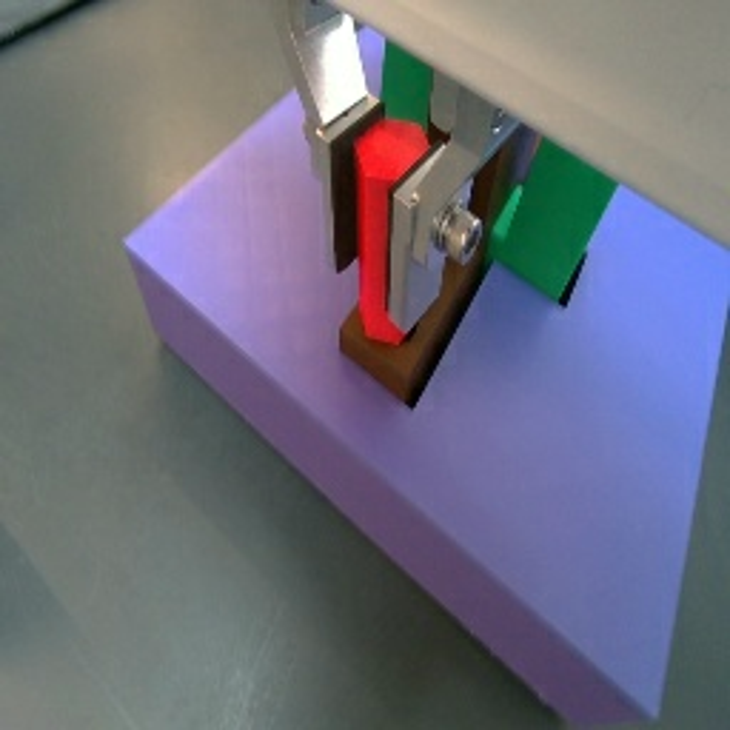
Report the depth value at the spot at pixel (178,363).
0.227 m.
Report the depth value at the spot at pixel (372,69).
0.257 m.
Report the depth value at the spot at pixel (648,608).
0.142 m.
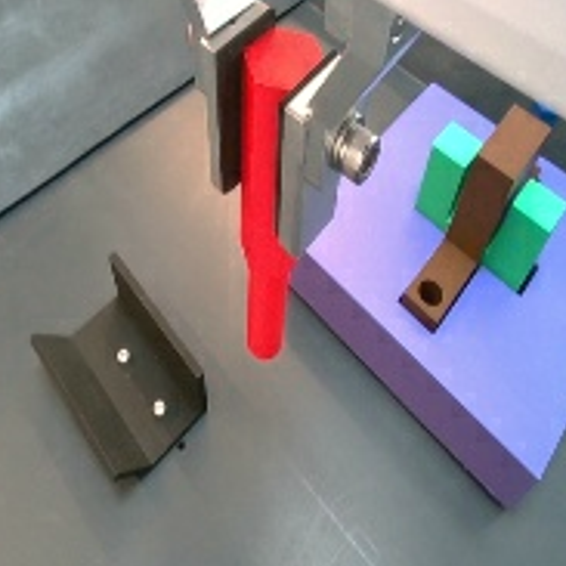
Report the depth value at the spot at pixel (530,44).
0.064 m.
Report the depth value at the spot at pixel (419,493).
0.377 m.
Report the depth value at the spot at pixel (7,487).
0.353 m.
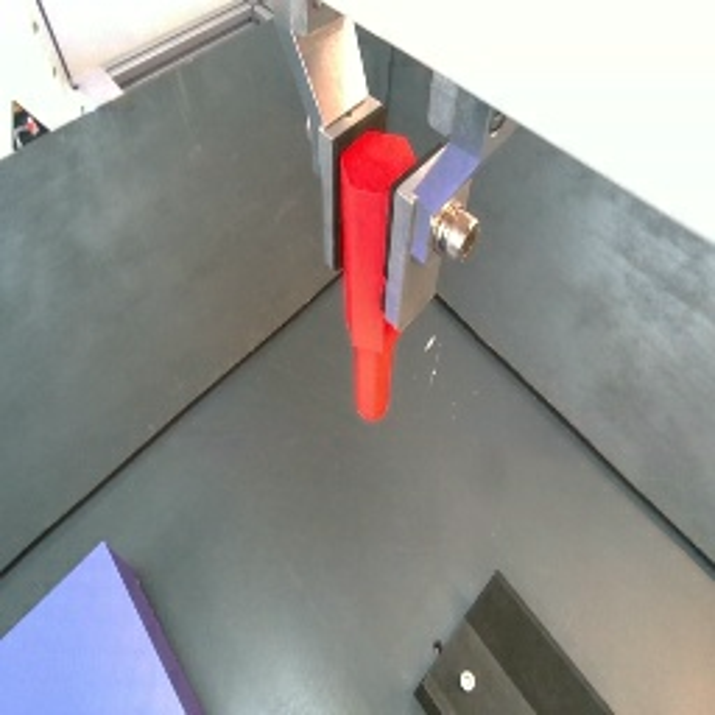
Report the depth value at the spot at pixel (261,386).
0.438 m.
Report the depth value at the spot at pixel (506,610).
0.318 m.
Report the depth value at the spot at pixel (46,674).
0.278 m.
